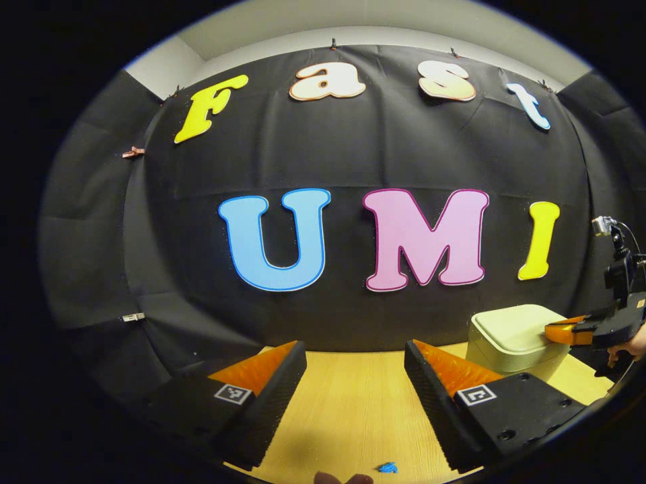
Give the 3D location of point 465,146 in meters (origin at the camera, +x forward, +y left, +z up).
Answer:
(0.446, -0.381, 0.310)

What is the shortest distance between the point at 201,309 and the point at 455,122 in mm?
1066

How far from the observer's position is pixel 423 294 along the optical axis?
0.540 metres

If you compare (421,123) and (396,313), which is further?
(396,313)

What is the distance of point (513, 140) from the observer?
1.307 ft

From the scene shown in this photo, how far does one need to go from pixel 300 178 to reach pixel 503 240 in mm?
592

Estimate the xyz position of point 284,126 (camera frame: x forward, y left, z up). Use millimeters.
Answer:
(528, 120, 370)

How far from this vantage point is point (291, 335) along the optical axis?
25.67 inches

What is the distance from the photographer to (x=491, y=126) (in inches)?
16.46

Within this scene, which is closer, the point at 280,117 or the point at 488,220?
the point at 488,220

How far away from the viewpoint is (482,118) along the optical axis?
42.1 centimetres

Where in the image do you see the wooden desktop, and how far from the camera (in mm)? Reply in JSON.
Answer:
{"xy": [352, 403], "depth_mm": 410}

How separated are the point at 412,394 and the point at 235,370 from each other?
0.568 m

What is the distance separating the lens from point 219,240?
0.579 m

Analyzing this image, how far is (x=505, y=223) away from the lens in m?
0.446

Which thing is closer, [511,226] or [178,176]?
[511,226]

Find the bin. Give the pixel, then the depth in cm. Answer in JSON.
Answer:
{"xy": [513, 339], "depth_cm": 20.7}

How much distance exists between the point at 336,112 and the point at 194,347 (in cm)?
103.5

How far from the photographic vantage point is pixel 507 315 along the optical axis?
0.972 feet
